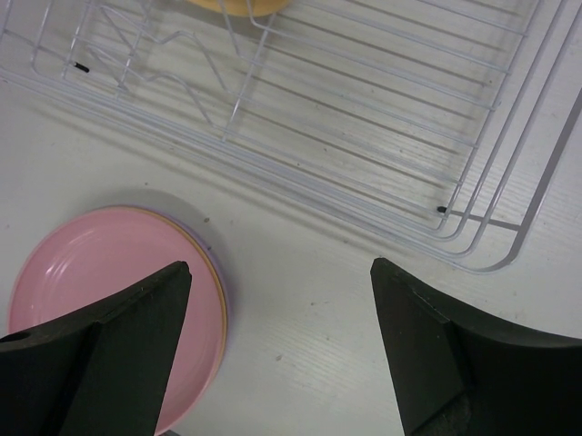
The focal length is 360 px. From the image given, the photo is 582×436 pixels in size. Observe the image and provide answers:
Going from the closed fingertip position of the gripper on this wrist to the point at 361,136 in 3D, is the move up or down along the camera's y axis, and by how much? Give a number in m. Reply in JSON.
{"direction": "up", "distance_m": 0.091}

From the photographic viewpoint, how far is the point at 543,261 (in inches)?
11.34

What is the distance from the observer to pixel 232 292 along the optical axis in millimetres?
330

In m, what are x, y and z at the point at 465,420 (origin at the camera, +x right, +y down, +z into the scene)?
(0.035, 0.040, 0.072)

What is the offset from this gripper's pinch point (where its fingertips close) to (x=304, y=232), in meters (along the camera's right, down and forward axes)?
(0.015, -0.008, 0.168)

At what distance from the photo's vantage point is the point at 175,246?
0.320m

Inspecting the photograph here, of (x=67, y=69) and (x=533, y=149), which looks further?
(x=67, y=69)

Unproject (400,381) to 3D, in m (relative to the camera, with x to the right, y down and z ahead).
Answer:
(0.034, 0.050, 0.112)

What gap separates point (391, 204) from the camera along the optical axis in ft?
1.001

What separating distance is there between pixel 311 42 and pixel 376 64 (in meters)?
0.059

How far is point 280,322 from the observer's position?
324 mm

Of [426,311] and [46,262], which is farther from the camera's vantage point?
[46,262]

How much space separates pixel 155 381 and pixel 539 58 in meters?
0.344

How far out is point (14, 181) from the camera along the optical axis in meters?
0.363

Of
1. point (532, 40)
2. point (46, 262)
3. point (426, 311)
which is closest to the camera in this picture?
point (426, 311)

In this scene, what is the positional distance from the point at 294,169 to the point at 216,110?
0.090m

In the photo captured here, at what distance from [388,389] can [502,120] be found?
9.67 inches

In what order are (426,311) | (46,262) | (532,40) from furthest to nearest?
1. (46,262)
2. (532,40)
3. (426,311)

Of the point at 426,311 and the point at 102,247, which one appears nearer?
the point at 426,311

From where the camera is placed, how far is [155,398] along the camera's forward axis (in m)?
0.111

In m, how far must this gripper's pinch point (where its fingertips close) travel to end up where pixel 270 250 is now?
0.175

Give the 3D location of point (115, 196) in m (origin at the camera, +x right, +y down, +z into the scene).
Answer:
(-0.172, -0.023, 0.345)

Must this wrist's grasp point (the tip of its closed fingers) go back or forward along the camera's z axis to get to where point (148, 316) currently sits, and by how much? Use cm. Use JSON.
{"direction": "back", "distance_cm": 4.3}

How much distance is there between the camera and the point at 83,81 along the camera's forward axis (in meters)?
0.347

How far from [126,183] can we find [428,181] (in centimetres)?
27.6

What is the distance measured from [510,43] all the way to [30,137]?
45.0cm

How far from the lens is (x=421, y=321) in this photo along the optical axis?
9.2 centimetres
